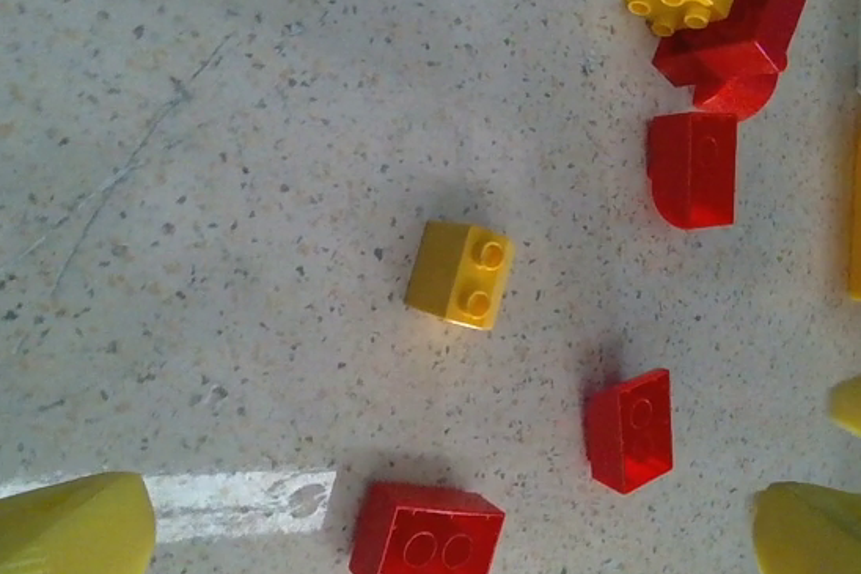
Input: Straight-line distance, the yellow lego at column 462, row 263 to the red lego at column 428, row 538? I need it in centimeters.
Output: Around 9.6 centimetres.
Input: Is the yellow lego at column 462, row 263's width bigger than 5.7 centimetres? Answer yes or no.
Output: No
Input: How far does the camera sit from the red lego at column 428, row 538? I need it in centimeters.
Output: 21.0 centimetres from the camera.
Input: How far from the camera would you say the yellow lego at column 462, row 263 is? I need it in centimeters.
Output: Approximately 19.4 centimetres.
